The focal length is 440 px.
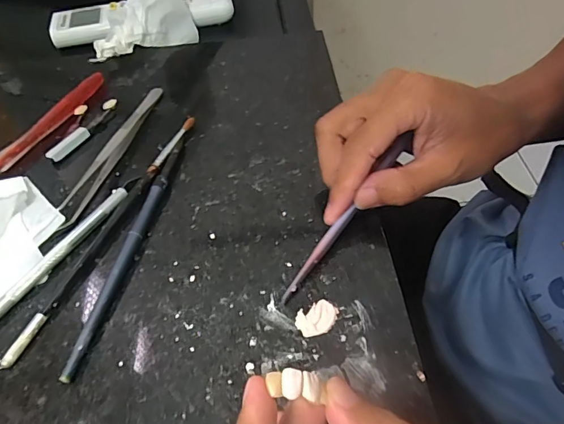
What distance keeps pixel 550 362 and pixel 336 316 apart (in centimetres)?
21.2

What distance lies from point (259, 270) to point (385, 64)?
4.081 ft

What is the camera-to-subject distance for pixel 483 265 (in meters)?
0.41

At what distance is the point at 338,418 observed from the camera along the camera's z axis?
15.1 centimetres

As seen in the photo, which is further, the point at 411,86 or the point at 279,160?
the point at 279,160

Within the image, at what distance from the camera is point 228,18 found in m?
0.45

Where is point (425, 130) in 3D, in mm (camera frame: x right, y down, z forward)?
(80, -45, 242)

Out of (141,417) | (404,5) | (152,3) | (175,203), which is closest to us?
(141,417)

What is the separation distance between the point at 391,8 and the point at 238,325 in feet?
4.20

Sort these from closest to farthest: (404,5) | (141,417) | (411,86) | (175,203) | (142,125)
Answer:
(141,417), (411,86), (175,203), (142,125), (404,5)

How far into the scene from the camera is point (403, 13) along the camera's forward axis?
50.31 inches

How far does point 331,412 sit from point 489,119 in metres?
0.19

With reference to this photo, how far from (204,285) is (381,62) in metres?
1.24

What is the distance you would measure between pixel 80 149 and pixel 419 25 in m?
1.23

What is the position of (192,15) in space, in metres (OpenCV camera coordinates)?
(-0.089, -0.195, 0.434)

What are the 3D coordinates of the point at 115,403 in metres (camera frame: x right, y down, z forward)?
(-0.078, 0.090, 0.206)

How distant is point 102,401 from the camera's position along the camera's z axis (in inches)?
8.12

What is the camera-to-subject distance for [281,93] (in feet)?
1.12

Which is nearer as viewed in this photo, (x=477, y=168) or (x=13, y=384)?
(x=13, y=384)

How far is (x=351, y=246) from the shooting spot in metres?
0.25

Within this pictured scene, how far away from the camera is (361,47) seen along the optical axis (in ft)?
4.24

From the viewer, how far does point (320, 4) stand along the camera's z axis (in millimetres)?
1174

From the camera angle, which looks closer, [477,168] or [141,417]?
[141,417]
